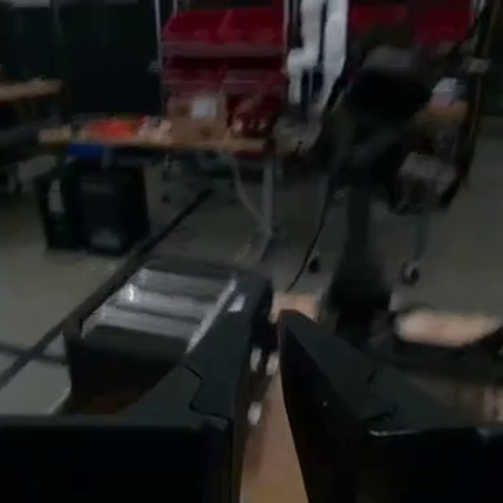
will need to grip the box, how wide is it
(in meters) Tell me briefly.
About 0.38 meters across.
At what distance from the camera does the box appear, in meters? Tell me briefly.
2.88 meters, roughly.
